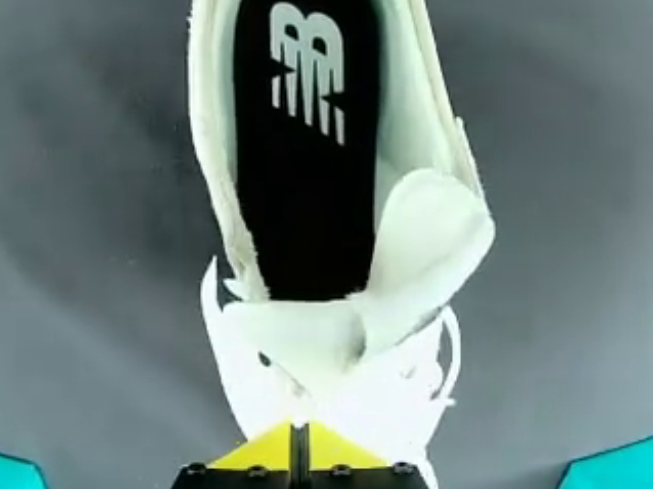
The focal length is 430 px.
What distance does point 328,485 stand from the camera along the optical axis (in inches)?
2.90

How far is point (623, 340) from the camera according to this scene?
0.255 m

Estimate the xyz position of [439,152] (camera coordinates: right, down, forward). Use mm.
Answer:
(35, -29, 129)

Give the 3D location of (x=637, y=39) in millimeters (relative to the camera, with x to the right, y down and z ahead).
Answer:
(211, -138, 211)

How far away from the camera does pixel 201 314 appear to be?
221 millimetres

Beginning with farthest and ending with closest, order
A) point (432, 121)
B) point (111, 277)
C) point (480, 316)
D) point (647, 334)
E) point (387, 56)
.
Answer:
point (647, 334)
point (480, 316)
point (111, 277)
point (387, 56)
point (432, 121)

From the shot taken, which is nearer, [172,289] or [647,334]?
[172,289]

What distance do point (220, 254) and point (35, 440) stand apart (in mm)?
200

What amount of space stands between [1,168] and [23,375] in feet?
0.433

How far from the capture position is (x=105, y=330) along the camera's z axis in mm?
218

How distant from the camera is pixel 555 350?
0.249 m

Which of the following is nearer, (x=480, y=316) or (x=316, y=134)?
(x=316, y=134)

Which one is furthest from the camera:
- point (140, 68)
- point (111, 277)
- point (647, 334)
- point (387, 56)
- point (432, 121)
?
point (647, 334)

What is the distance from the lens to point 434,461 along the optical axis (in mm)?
258

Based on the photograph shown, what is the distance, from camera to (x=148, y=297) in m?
0.217

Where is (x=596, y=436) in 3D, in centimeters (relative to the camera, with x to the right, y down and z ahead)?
(22.0, 15.1, 27.3)

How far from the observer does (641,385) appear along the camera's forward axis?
0.879 ft

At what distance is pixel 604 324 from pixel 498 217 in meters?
0.121

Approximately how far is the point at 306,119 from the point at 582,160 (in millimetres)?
171

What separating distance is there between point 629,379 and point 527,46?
0.253m

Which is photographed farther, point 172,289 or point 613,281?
point 613,281

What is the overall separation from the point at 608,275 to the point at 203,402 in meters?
0.268

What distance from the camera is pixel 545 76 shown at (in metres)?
0.212
